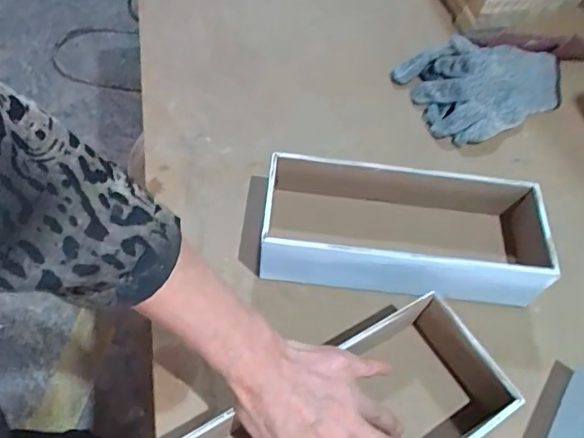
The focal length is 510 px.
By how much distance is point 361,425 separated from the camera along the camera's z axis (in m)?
0.34

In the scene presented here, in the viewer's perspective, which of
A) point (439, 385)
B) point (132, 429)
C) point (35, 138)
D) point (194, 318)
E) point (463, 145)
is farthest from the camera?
point (132, 429)

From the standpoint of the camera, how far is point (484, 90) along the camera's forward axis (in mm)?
603

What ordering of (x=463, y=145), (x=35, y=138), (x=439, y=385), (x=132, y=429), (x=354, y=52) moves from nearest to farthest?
(x=35, y=138) < (x=439, y=385) < (x=463, y=145) < (x=354, y=52) < (x=132, y=429)

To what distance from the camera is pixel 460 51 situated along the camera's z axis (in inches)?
24.23

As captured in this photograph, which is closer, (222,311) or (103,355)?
(222,311)

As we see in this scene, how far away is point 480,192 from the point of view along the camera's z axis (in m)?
0.51

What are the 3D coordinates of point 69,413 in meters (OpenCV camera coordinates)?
(-0.466, 0.409, 1.063)

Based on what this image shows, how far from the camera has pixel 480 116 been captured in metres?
0.59

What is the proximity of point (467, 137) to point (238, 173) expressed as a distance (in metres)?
0.28

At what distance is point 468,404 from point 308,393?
6.34 inches

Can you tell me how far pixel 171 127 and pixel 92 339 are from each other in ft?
2.49

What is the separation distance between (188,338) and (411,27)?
66.1 centimetres

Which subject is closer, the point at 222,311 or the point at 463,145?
the point at 222,311

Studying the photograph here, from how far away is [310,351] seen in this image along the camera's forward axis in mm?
358

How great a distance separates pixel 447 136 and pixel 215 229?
300 millimetres

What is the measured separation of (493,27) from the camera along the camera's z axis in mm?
726

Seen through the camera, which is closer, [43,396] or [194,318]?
[194,318]

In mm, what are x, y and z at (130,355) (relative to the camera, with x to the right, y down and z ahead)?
(-359, 303, 1124)

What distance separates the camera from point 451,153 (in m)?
0.60

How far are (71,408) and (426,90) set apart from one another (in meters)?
0.95

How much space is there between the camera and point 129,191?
267 millimetres

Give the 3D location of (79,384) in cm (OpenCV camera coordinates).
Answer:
(-46.0, 35.9, 109.7)
